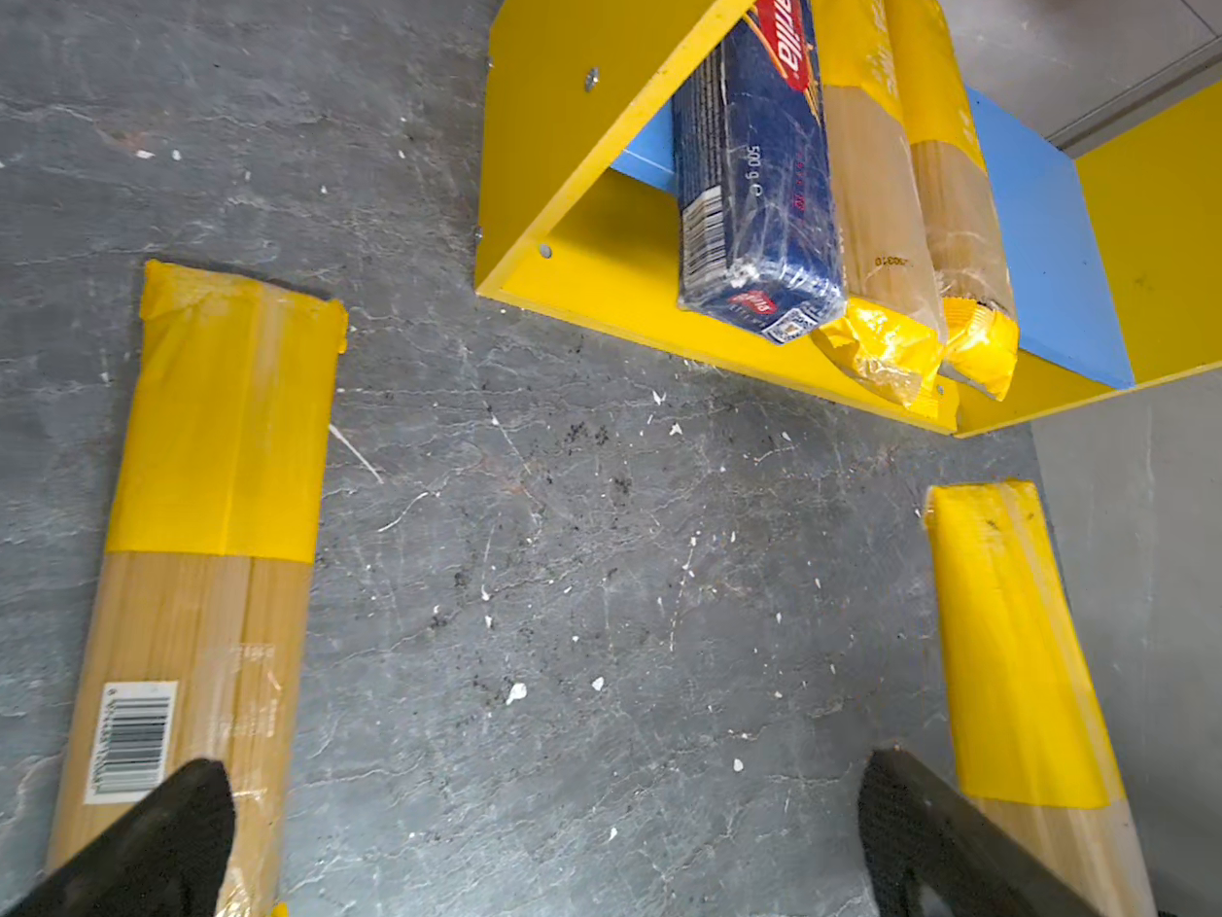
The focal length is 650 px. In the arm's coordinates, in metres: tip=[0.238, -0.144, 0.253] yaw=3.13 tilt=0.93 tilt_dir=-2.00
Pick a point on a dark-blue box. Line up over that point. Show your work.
Dark-blue box: pixel (761, 259)
Going straight down, the gripper lands at: (292, 732)
Error right in the image ≈ 0.128 m
Error up in the image ≈ 0.162 m
Image right, in the arm's axes = (cos(yaw), sin(yaw)) = (cos(3.13), sin(3.13)) = (-1.000, 0.012)
Image up, in the arm's axes = (-sin(yaw), cos(yaw)) = (-0.012, -1.000)
Move = error right × image right + error up × image up = 0.128 × (-1.000, 0.012) + 0.162 × (-0.012, -1.000) = (-0.130, -0.160) m
Goal = tip + move = (0.238, -0.144) + (-0.130, -0.160) = (0.108, -0.304) m
Distance to move = √((-0.130)² + (-0.160)²) = 0.206 m
Lined up before the move (within 0.02 m)? 0.206 ≥ 0.02, so no
